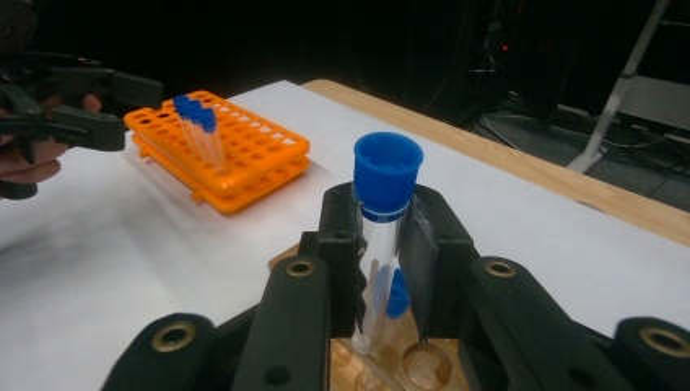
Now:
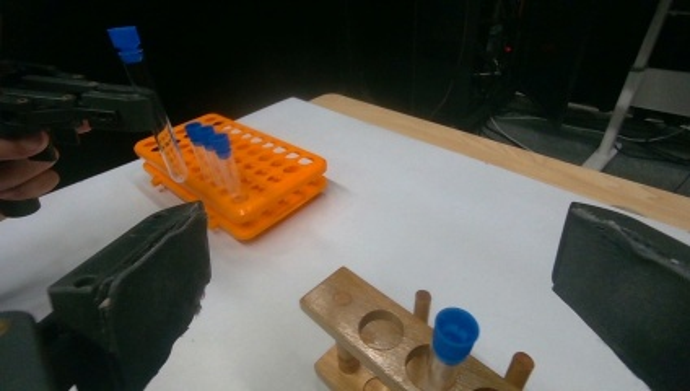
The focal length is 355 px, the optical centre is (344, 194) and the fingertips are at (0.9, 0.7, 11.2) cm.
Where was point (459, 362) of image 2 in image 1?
[398, 316]
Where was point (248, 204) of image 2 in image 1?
[230, 178]
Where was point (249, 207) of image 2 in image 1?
[231, 181]
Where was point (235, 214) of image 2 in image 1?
[217, 187]
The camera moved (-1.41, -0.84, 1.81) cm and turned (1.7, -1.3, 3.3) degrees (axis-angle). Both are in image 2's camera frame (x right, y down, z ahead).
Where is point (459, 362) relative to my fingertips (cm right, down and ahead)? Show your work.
In image 1: (398, 316)
Lens distortion: small
Corrected for the turn = (398, 316) rotated by (-1.7, 1.3, -3.3) degrees = (414, 325)
Shift in x = 414 - 459 = -45 px
Pixels from centre = 414 - 344 = 70 px
Depth = (focal length * move right - pixels from centre * move ahead) / shift = (355 * (-1.41) - 70 * 1.81) / (-45) = (-500.55 - 126.7) / (-45) = -627.25 / (-45) = 13.9 cm
Right of the camera = (x - centre x) * depth / focal length = (459 - 344) * 13.9 / 355 = 4.5 cm
Down from the camera = (y - centre y) * depth / focal length = (362 - 194) * 13.9 / 355 = 6.6 cm
From the fingertips = (right, down, depth) - fingertips = (4.5, 6.6, 13.9) - (0.9, 0.7, 11.2) = (3.6, 5.9, 2.7) cm
Would the fingertips close on that exact spot? no
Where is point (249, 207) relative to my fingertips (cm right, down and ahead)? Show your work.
In image 1: (231, 181)
Lens distortion: small
Corrected for the turn = (231, 181) rotated by (-1.7, 1.3, -3.3) degrees = (240, 198)
Shift in x = 240 - 249 = -9 px, too small to triangulate
Depth ~ 33.2 cm
Right of the camera = (x - centre x) * depth / focal length = (249 - 344) * 33.2 / 355 = -8.9 cm
Down from the camera = (y - centre y) * depth / focal length = (207 - 194) * 33.2 / 355 = 1.2 cm
From the fingertips = (right, down, depth) - fingertips = (-8.9, 1.2, 33.2) - (0.9, 0.7, 11.2) = (-9.8, 0.5, 22.0) cm
Would the fingertips close on that exact spot? no
